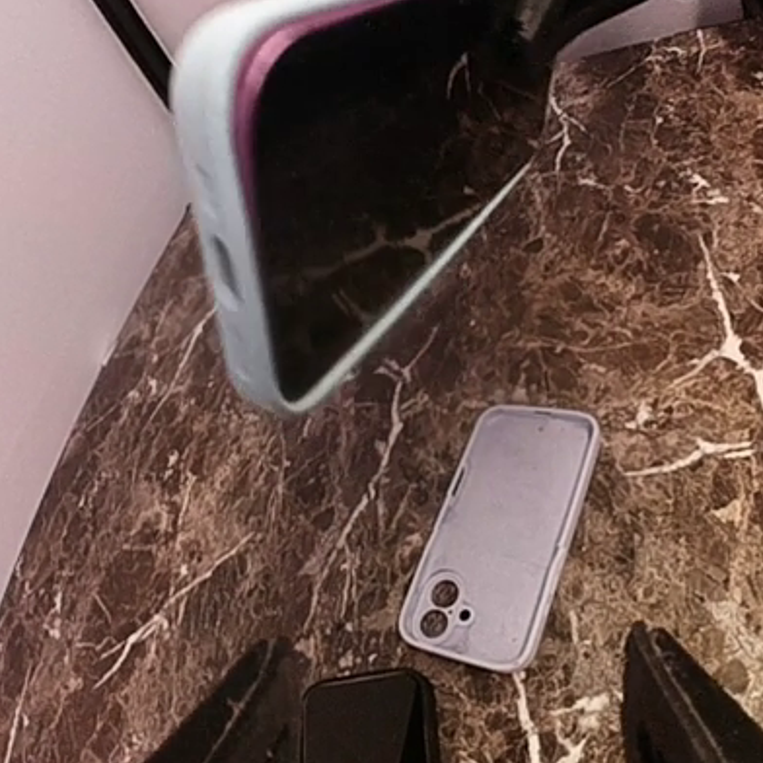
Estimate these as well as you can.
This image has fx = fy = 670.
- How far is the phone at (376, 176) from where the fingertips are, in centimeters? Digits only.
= 8.5
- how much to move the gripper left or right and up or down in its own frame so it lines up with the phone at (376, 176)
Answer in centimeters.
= left by 1.6, up by 6.1
